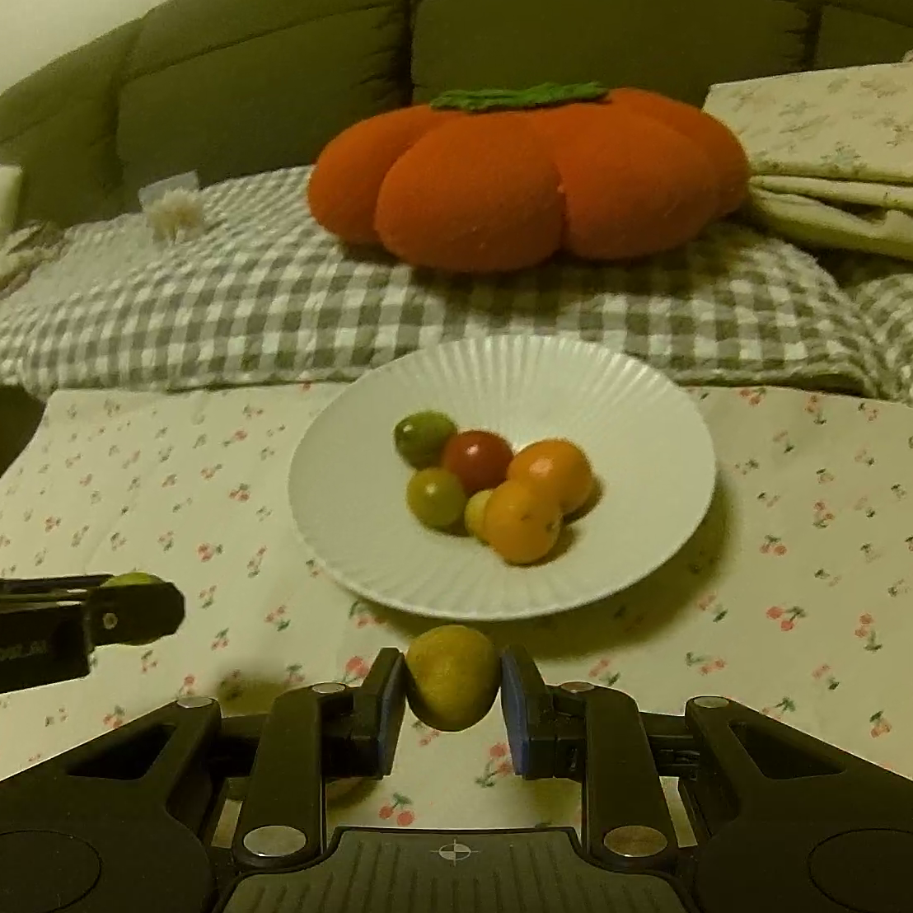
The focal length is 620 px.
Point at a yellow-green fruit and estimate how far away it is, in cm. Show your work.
Location: (453, 663)
Opposite edges: (451, 625), (456, 730)
Apparent span = √((456 − 451)² + (730 − 625)²) = 105 px
Real span ≈ 2.2 cm
Depth = focal length × real span / apparent span = 620 × 2.2 / 105 = 13.0 cm
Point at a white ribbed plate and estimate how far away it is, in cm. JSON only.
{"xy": [526, 388], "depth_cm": 35.8}
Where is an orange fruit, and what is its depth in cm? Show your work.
Location: (522, 518)
Opposite edges: (511, 563), (531, 484)
Apparent span = √((531 − 511)² + (563 − 484)²) = 81 px
Real span ≈ 3.5 cm
Depth = focal length × real span / apparent span = 620 × 3.5 / 81 = 26.8 cm
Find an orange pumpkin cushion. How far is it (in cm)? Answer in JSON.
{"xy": [494, 184], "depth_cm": 34.6}
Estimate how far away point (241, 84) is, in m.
0.769
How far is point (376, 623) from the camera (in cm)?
27.5
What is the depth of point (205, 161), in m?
0.842
